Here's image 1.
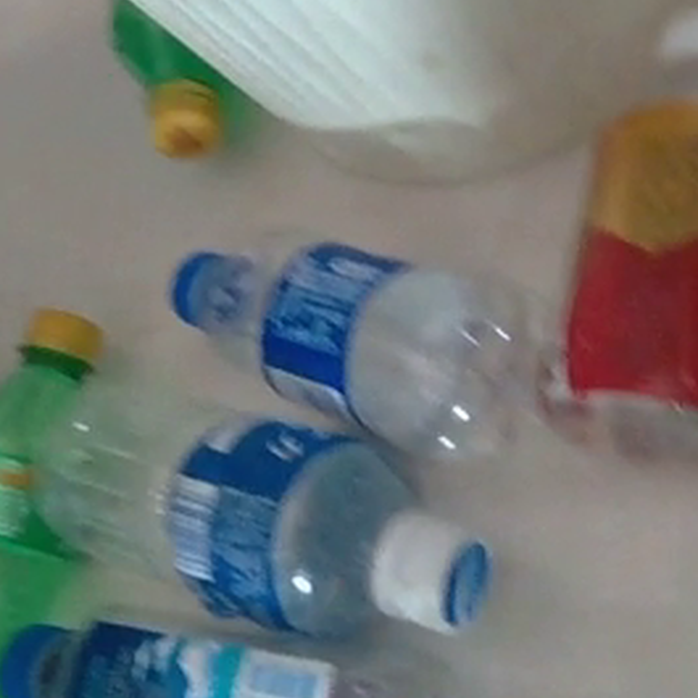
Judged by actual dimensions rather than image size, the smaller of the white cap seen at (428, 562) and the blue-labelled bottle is the white cap.
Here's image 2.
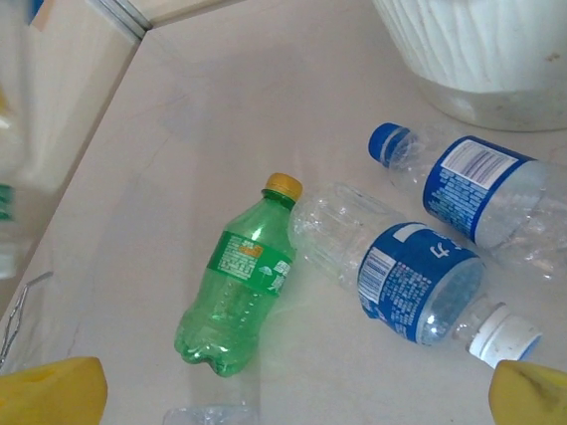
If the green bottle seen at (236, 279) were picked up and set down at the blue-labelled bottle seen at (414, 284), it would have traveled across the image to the right.
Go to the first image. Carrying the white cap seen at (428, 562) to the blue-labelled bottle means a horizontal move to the left in the frame.
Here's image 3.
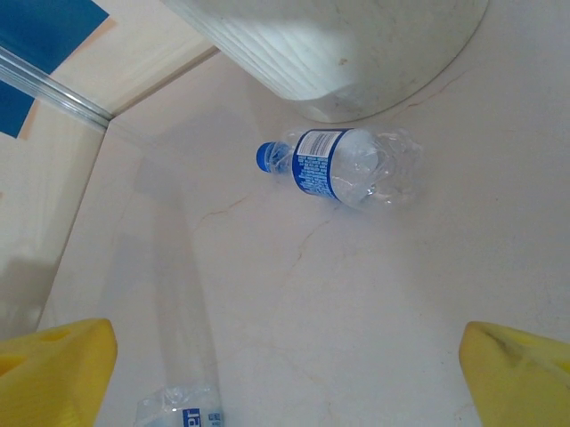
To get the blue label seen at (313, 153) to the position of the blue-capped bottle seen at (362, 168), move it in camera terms 30 mm to the right, 15 mm down and 27 mm back.
